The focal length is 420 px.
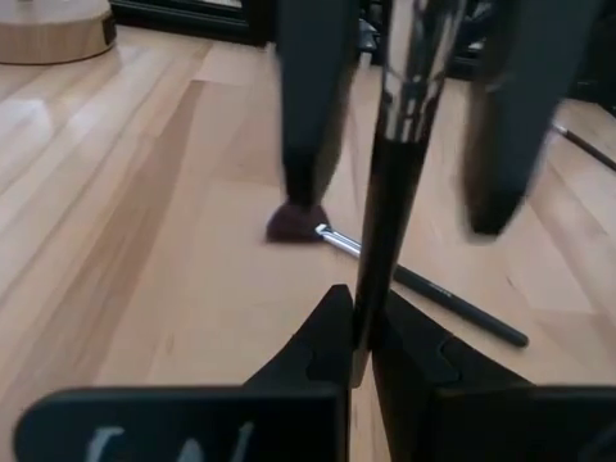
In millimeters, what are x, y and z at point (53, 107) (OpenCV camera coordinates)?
(-184, -90, 306)

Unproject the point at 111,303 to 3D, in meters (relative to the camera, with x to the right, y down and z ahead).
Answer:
(-0.087, 0.032, 0.186)

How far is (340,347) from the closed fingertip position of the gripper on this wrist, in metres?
0.04

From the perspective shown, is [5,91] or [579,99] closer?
[5,91]

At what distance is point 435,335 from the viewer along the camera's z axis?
74 millimetres

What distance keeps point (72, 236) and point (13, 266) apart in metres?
0.03

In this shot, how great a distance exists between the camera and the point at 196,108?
33.5 centimetres

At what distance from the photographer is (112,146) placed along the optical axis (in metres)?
0.28

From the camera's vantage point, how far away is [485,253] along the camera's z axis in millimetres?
249

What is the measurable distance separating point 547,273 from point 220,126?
0.25m

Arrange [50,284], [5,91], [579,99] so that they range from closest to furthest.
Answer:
[50,284] < [5,91] < [579,99]

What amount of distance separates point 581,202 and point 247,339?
28.3 cm

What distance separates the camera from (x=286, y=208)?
255mm

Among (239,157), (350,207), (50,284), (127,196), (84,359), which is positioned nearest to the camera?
(84,359)

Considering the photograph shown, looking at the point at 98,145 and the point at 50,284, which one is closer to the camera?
the point at 50,284

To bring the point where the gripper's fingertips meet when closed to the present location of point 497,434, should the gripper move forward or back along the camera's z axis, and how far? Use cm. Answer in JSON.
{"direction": "back", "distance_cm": 6.8}

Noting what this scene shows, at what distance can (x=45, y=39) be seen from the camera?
0.35 metres

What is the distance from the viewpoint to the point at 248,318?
0.622 feet

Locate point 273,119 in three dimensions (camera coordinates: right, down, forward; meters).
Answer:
(-0.027, -0.090, 0.340)

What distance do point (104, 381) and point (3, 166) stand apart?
16.4 cm

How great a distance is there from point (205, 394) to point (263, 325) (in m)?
0.16

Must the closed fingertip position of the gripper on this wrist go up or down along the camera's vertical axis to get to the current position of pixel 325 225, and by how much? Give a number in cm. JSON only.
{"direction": "up", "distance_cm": 2.3}

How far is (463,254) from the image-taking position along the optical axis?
0.24 meters

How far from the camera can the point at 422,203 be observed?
0.28 metres

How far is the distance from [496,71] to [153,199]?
0.732 ft

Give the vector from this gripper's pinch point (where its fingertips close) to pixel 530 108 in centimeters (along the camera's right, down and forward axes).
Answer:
(1.3, -3.5, -5.9)
